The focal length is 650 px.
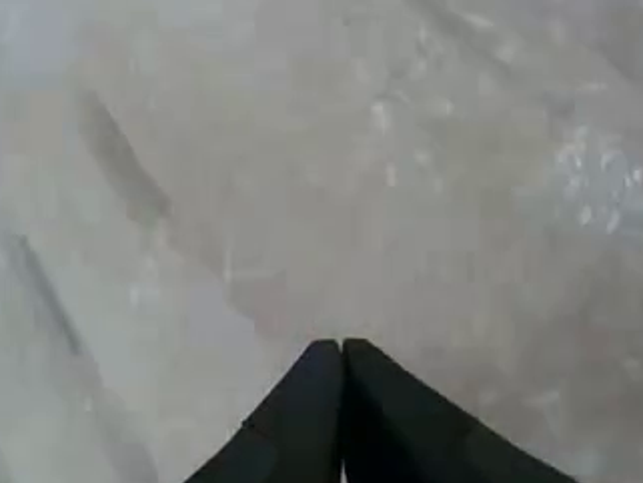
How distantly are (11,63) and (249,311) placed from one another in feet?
0.390

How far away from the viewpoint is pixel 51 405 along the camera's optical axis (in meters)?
0.172

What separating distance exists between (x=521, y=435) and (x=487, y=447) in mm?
57

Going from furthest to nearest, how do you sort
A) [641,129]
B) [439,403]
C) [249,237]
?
[249,237], [641,129], [439,403]

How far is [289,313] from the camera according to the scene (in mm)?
145

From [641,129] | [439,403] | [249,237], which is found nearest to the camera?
[439,403]

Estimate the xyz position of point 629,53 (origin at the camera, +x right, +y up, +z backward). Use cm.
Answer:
(5.7, 3.5, -12.4)

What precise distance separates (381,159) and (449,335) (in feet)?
0.131

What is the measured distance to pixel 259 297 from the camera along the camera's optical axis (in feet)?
0.490

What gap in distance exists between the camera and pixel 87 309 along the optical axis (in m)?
0.171

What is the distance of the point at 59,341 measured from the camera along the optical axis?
17.4 centimetres

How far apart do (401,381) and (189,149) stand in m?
0.099

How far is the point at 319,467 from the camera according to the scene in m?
0.063

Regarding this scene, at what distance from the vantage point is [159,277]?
0.533 feet

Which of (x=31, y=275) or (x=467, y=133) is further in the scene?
(x=31, y=275)

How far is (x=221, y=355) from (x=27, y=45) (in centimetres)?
12.0

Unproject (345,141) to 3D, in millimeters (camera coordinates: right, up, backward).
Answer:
(5, 22, -146)

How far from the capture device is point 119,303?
167mm

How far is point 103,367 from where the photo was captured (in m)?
0.166

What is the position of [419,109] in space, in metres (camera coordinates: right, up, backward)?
(0.020, 0.028, -0.140)

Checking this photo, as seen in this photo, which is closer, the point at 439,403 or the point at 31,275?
the point at 439,403

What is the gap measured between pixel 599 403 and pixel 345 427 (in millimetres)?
56
